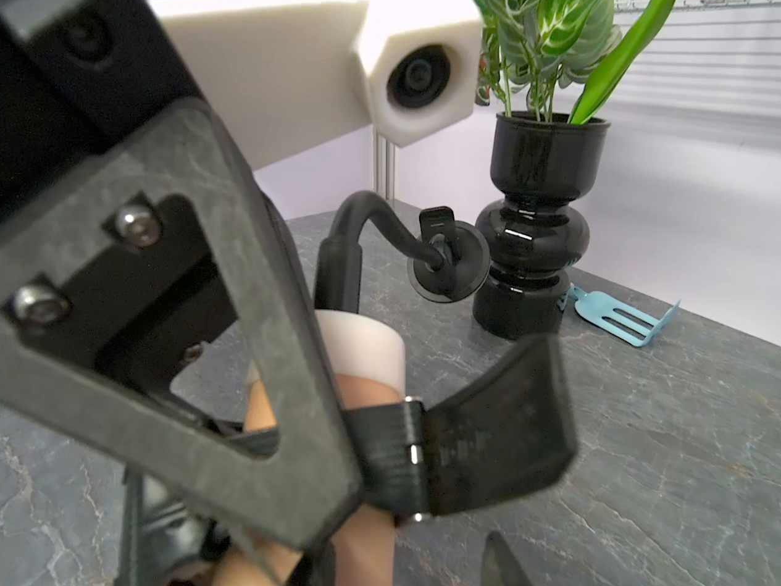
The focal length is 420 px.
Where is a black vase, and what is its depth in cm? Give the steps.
Pixel: (533, 230)
Edges: (479, 216), (588, 235)
Apparent size = sqrt((588 - 479)**2 + (235 - 216)**2) = 111 px
True size ~ 10.1 cm
Distance = focal length * true size / apparent size = 420 * 10.1 / 111 = 38.2 cm
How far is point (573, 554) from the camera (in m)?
0.231
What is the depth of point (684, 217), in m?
0.470
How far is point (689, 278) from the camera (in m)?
0.478
